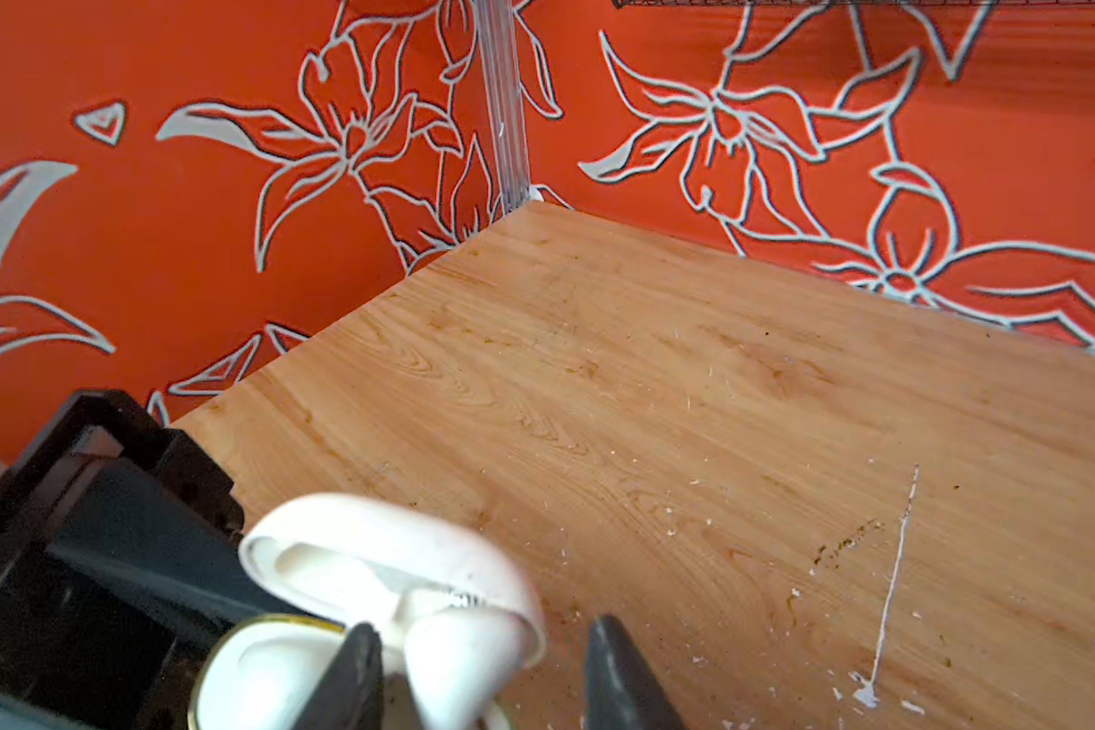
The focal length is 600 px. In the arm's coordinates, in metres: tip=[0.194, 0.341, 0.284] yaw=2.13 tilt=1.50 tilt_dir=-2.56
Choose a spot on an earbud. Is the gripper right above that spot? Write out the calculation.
Earbud: at (466, 645)
Going straight down, the gripper lands at: (477, 648)
Error right in the image ~ -0.001 m
Error up in the image ~ -0.003 m
Image right, in the arm's axes = (cos(yaw), sin(yaw)) = (cos(2.13), sin(2.13)) = (-0.531, 0.848)
Image up, in the arm's axes = (-sin(yaw), cos(yaw)) = (-0.848, -0.531)
Move = error right * image right + error up * image up = -0.001 * (-0.531, 0.848) + (-0.003) * (-0.848, -0.531) = (0.003, 0.001) m
New position = tip + move = (0.194, 0.341) + (0.003, 0.001) = (0.197, 0.342) m
Length of the move = sqrt(0.003**2 + 0.001**2) = 0.003 m
Lined up (within 0.02 m)? 0.003 < 0.02, so yes
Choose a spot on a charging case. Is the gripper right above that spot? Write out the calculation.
Charging case: at (347, 556)
Going straight down, the gripper lands at: (477, 648)
Error right in the image ~ -0.020 m
Error up in the image ~ 0.011 m
Image right, in the arm's axes = (cos(yaw), sin(yaw)) = (cos(2.13), sin(2.13)) = (-0.531, 0.848)
Image up, in the arm's axes = (-sin(yaw), cos(yaw)) = (-0.848, -0.531)
Move = error right * image right + error up * image up = -0.020 * (-0.531, 0.848) + 0.011 * (-0.848, -0.531) = (0.001, -0.023) m
New position = tip + move = (0.194, 0.341) + (0.001, -0.023) = (0.195, 0.318) m
Length of the move = sqrt(0.001**2 + (-0.023)**2) = 0.023 m
Lined up (within 0.02 m)? 0.023 >= 0.02, so no
